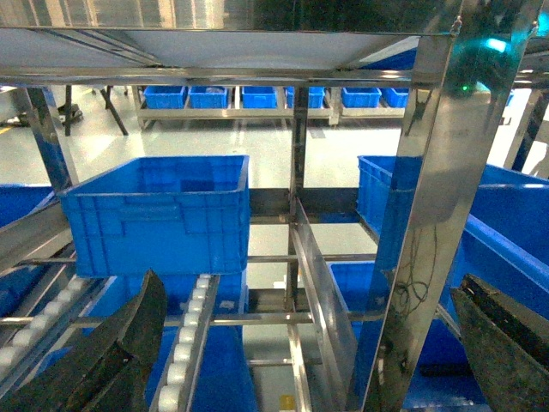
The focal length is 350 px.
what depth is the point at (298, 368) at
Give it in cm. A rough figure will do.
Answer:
~98 centimetres
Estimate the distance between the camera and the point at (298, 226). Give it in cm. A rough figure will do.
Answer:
~89 centimetres
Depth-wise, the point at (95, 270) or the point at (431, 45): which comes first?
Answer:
The point at (431, 45)
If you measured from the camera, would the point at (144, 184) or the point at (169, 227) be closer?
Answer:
The point at (169, 227)
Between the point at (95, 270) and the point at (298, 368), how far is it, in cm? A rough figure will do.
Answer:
~62 centimetres
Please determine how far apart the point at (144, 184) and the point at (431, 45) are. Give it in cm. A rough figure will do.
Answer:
~93 centimetres
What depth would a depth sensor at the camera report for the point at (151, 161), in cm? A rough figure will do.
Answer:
~97 centimetres
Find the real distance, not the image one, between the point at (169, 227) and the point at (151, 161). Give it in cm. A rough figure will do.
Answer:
~43 centimetres
